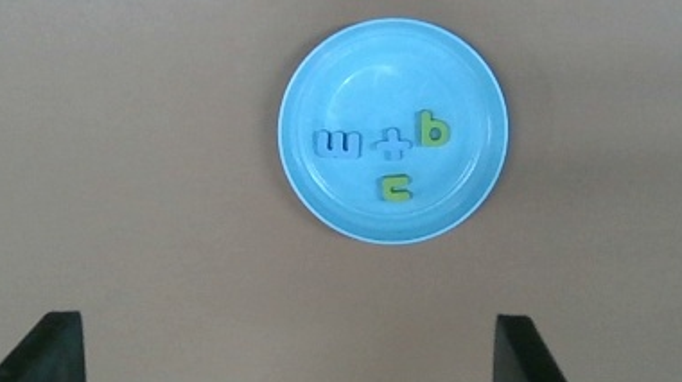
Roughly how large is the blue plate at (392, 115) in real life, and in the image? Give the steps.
True size ~ 19.8 cm
Opposite edges: (279, 130), (507, 130)
Size in pixels = 507 - 279 = 228 px
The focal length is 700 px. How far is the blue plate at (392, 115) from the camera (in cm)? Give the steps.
Depth = focal length * true size / size in pixels = 700 * 19.8 / 228 = 60.8 cm
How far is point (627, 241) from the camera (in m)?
0.644
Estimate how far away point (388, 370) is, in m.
0.661
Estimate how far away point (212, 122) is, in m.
0.630
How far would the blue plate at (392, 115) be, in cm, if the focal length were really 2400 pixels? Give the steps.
Depth = focal length * true size / size in pixels = 2400 * 19.8 / 228 = 208.4 cm
